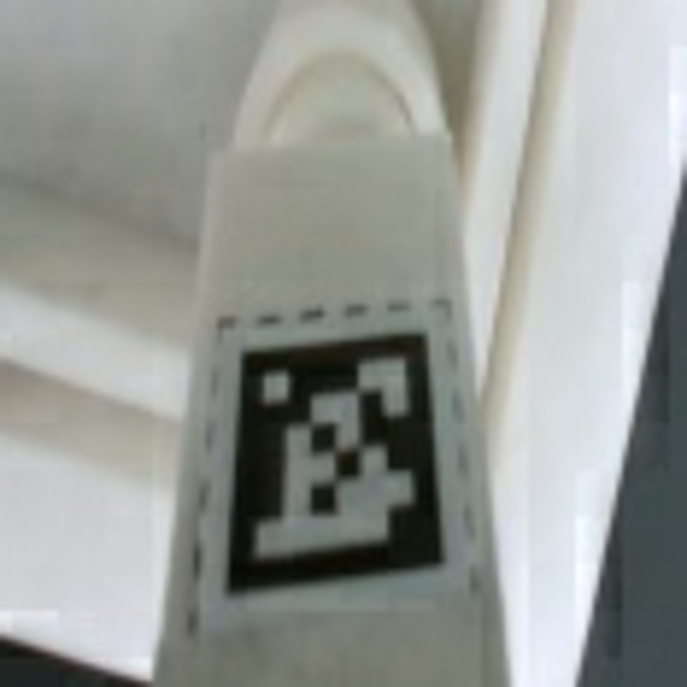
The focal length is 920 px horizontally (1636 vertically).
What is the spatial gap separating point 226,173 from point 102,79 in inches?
2.22

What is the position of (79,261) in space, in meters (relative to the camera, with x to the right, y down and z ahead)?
(-0.043, -0.008, 0.158)

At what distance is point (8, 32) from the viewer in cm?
16.3

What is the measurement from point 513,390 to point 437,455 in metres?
0.056

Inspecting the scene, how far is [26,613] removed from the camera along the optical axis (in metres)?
0.152

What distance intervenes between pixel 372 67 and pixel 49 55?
0.189ft

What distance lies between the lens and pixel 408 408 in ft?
0.309

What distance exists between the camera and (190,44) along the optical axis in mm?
161

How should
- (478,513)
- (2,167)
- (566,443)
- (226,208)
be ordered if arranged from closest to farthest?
(478,513)
(226,208)
(566,443)
(2,167)

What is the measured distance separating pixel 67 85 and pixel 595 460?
0.096m

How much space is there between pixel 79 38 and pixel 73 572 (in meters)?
0.050

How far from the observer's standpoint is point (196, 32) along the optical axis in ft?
0.528

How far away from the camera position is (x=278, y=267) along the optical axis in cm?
10.6

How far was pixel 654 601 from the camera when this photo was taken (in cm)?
18.2

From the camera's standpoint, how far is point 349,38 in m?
0.144

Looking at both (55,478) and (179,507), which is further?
(55,478)

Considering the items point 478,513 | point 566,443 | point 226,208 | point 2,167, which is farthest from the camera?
point 2,167

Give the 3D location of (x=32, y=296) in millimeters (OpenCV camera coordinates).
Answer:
(-48, -4, 150)

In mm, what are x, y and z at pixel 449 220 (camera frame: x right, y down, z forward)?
(12, -8, 108)

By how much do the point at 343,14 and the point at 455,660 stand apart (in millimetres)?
82

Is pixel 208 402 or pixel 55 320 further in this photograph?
pixel 55 320

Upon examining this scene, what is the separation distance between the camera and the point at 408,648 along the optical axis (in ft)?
0.264

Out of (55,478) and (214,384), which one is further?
(55,478)
